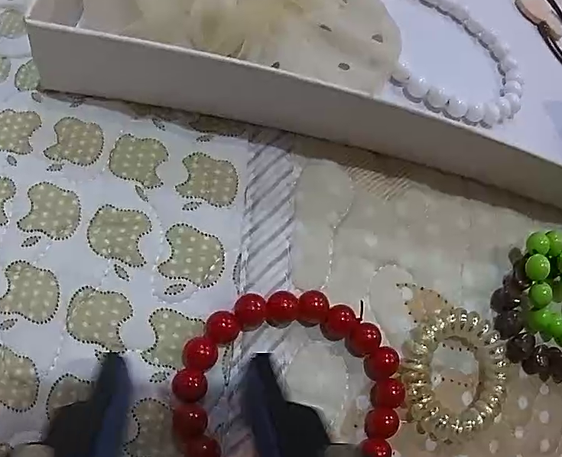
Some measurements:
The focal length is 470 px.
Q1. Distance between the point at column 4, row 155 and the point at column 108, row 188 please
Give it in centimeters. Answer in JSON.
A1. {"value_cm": 3.9}

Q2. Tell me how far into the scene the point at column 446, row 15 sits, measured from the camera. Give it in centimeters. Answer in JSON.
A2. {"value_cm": 21.7}

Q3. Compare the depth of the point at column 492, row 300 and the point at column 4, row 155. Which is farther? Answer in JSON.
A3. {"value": "point at column 492, row 300"}

